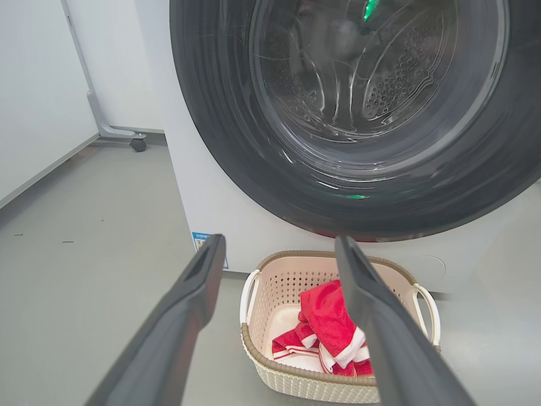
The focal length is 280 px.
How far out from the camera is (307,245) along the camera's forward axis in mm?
536

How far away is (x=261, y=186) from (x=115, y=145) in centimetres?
112.4

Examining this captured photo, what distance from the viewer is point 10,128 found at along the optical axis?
83.3cm

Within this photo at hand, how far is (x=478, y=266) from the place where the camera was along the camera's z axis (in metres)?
0.665

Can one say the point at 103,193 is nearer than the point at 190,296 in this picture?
No

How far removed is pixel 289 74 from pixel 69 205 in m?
0.867

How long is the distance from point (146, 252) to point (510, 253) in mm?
985

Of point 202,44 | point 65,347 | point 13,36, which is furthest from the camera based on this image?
point 13,36

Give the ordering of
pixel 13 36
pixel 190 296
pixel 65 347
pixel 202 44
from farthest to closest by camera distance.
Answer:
pixel 13 36 → pixel 65 347 → pixel 202 44 → pixel 190 296

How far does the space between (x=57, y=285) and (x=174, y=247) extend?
0.272m

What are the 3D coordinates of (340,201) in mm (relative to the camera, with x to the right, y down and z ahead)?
(109, -1, 425)

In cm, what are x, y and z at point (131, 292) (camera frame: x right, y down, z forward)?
(-31.2, 20.2, 62.1)

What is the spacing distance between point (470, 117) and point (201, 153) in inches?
15.61

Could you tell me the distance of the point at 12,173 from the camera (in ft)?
2.784

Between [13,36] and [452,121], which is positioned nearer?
[452,121]

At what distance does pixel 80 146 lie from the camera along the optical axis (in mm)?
1129

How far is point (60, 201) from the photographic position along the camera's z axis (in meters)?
0.931

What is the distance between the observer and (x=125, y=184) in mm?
1014

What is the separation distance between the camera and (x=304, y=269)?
0.527 meters

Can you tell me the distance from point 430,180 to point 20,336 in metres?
0.801

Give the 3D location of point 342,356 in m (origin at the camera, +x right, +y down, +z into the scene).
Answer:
(0.107, 0.228, 0.389)

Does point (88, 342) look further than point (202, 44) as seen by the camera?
Yes

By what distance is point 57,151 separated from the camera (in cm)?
101.9
